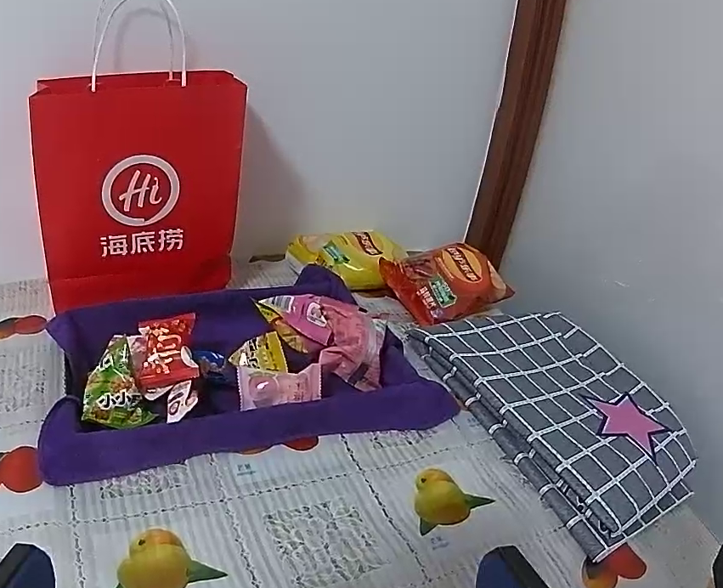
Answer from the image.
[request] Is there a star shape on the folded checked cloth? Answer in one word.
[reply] Yes
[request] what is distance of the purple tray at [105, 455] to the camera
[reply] 360mm
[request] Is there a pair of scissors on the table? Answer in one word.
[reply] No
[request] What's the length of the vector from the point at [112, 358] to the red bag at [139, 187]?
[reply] 200mm
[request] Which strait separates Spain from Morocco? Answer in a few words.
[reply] The Strait of Gibraltar
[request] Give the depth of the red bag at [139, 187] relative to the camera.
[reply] 515mm
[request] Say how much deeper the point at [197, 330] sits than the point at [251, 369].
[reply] 113mm
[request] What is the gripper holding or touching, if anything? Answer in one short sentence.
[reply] The gripper is not holding or touching anything.
